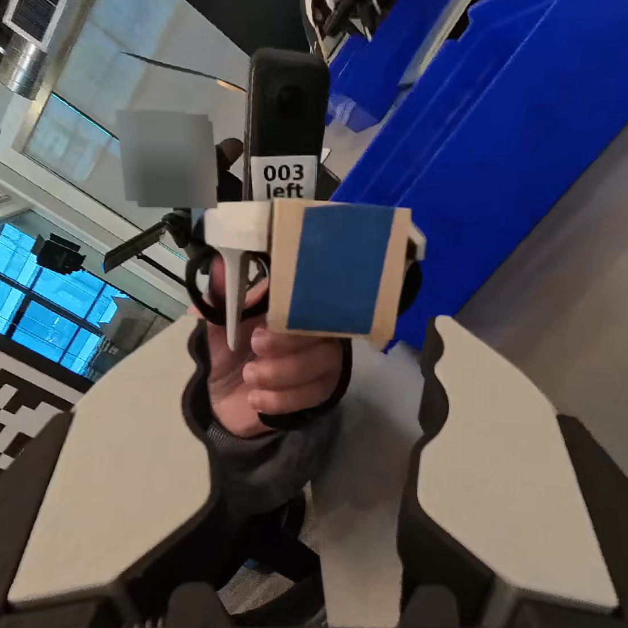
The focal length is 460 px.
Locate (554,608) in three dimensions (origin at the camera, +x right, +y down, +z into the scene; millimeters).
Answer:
(31, 39, 55)

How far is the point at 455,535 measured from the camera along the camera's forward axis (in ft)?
0.21

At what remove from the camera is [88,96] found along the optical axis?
188.85 inches

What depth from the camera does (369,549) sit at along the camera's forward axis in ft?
0.96

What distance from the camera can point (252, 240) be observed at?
0.15m

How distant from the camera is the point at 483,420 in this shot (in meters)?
0.09

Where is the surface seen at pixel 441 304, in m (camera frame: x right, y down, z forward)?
(0.102, -0.004, 0.365)

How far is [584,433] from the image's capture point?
8.4cm

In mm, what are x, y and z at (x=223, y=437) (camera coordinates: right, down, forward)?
(-60, 86, 302)

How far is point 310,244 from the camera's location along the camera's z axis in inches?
5.17

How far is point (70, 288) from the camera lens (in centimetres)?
496.3

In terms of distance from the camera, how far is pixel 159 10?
14.975 feet

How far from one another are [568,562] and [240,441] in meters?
0.28
